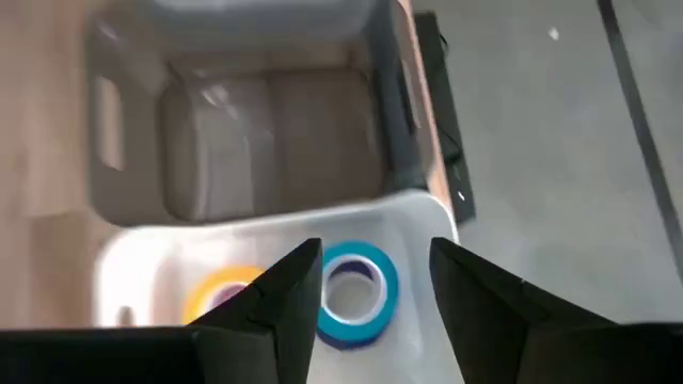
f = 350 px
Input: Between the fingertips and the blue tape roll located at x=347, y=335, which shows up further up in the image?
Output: The fingertips are further up in the image.
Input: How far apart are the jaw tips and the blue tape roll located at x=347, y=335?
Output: From the fingertips, the distance to the blue tape roll located at x=347, y=335 comes to 12.3 cm.
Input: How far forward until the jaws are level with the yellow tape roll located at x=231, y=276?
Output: Counting only the direction the gripper points, the yellow tape roll located at x=231, y=276 is ahead of the jaw tips by 8.1 cm.
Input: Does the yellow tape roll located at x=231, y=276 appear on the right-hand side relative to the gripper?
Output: Nope
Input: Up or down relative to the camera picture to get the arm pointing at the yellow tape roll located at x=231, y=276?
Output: Aiming the end effector at the yellow tape roll located at x=231, y=276 requires, in the camera image, a move down.
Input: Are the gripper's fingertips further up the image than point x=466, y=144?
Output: Nope.
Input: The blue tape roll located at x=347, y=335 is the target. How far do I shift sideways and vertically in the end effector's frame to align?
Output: The sideways and vertical offset from the gripper's axis to the blue tape roll located at x=347, y=335 is 1.1 cm to the left and 10.0 cm down.
